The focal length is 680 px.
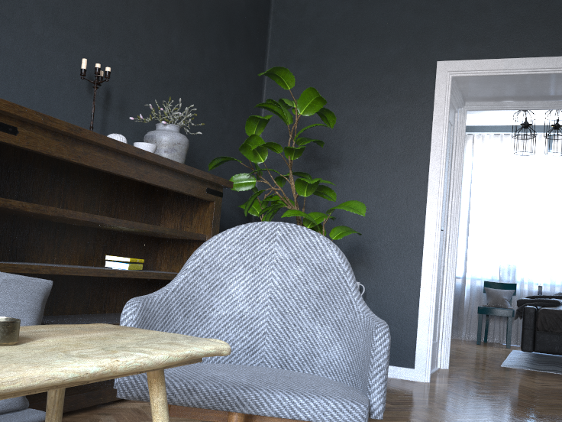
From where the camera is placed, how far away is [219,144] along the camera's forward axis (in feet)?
15.7

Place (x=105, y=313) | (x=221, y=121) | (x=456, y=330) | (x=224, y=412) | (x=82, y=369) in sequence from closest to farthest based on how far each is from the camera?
(x=82, y=369) → (x=224, y=412) → (x=105, y=313) → (x=221, y=121) → (x=456, y=330)

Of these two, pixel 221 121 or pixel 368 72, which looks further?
pixel 368 72

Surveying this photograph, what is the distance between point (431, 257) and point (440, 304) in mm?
893

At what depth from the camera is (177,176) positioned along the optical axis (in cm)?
346

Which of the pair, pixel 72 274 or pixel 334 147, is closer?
pixel 72 274

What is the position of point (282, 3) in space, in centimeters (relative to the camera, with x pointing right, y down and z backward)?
(1, -166, -548)

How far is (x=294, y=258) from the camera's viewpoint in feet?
6.18

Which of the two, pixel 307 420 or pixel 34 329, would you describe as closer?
pixel 34 329

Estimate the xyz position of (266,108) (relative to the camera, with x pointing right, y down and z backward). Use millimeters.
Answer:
(-88, -637, -4221)

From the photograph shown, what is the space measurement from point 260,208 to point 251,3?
1731 mm

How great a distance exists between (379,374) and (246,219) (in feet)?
12.4

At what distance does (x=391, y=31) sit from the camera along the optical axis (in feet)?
16.8

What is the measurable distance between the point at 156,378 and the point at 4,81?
231cm

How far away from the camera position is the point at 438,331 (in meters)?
5.47

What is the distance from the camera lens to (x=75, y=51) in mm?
3330

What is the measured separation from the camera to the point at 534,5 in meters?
4.75

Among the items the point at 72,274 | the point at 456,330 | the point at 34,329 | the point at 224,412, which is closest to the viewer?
the point at 34,329

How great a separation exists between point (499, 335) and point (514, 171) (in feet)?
7.10

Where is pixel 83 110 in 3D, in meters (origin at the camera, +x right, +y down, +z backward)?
(-0.99, -0.50, -3.41)

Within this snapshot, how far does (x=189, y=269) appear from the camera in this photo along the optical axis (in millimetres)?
1812

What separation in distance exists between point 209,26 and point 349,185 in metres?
1.53

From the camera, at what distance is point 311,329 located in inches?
71.4
